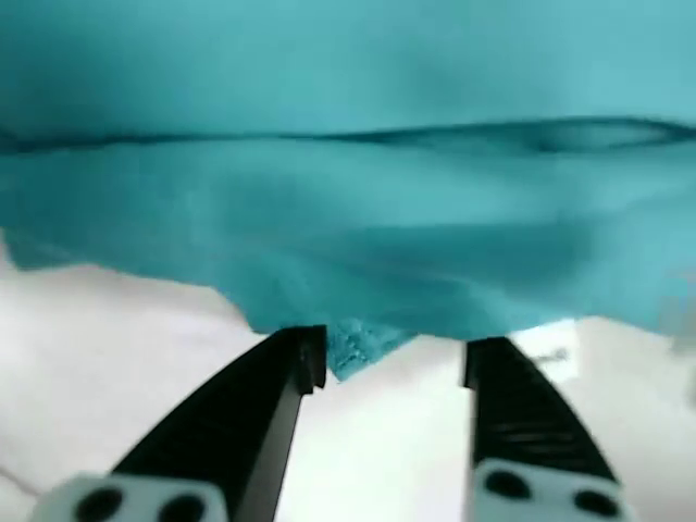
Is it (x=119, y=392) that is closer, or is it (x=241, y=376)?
(x=241, y=376)

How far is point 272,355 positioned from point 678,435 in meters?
0.136

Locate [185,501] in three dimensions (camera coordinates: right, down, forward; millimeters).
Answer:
(-23, 34, 70)

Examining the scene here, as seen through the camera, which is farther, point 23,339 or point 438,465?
point 438,465

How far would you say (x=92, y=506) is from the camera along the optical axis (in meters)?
0.070

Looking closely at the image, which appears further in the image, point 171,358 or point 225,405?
point 171,358

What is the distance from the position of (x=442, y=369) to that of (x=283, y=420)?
2.13 inches

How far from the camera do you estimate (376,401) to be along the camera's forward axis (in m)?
0.146

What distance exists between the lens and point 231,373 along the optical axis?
0.349 feet

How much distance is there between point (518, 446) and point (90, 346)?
0.354 ft

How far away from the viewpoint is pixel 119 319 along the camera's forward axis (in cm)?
12.5

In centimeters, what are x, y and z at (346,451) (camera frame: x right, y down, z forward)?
(0.0, 6.2, 16.0)

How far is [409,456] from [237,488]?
0.319 feet

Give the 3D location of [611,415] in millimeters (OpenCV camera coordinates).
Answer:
(81, 48, 151)

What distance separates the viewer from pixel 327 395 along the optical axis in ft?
0.473

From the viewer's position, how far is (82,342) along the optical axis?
0.426 ft

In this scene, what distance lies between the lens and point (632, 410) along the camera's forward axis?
0.150 m

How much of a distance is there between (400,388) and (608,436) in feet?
0.236

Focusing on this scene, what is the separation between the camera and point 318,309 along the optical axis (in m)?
0.127

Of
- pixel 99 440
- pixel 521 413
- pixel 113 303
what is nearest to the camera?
pixel 521 413

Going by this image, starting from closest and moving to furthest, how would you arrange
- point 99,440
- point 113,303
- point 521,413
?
1. point 521,413
2. point 113,303
3. point 99,440

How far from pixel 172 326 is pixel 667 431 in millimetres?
154

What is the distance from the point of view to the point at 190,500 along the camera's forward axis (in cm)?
7.1
